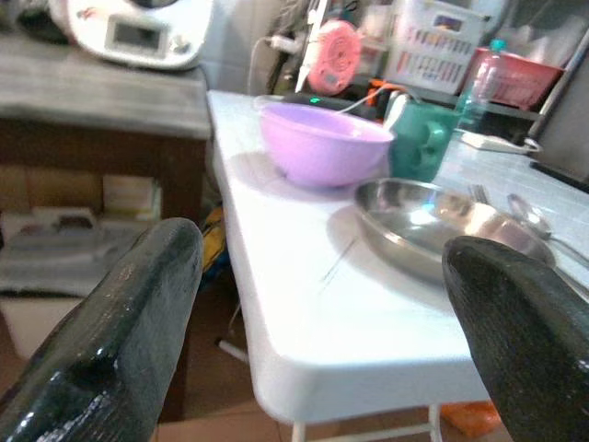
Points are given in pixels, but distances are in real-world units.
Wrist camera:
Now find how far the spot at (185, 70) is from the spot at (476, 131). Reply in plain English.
Approximately 0.784 metres.
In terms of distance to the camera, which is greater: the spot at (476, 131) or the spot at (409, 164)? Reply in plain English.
It would be the spot at (476, 131).
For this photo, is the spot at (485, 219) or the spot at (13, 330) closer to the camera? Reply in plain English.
The spot at (485, 219) is in front.
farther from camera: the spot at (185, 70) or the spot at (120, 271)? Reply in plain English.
The spot at (185, 70) is deeper.
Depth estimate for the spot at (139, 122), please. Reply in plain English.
Looks like 0.502 metres.
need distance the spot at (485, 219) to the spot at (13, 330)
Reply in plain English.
I get 1.032 metres.
